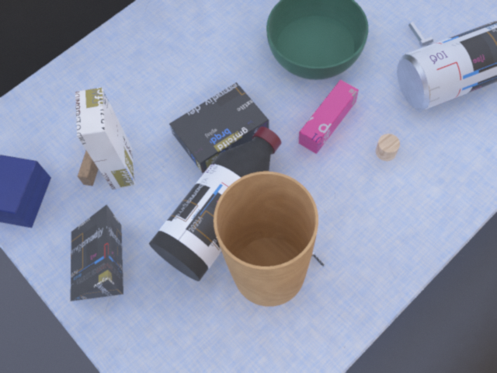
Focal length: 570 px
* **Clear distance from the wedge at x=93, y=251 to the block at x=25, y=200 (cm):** 4
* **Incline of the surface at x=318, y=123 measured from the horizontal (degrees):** 0
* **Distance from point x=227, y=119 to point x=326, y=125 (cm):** 11
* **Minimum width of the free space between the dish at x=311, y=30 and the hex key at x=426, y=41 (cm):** 7
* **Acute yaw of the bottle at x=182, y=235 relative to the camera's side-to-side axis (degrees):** 55
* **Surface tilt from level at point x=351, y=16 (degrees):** 73
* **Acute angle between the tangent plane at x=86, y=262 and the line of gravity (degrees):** 44
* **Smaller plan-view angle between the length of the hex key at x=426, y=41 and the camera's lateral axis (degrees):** 68
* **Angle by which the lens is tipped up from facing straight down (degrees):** 25
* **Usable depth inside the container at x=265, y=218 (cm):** 15
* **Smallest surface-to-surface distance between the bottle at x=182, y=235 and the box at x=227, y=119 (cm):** 1
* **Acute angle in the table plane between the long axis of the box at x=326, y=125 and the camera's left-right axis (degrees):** 54
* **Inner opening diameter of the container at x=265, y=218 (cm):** 8
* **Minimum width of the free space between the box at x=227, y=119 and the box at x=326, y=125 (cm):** 4
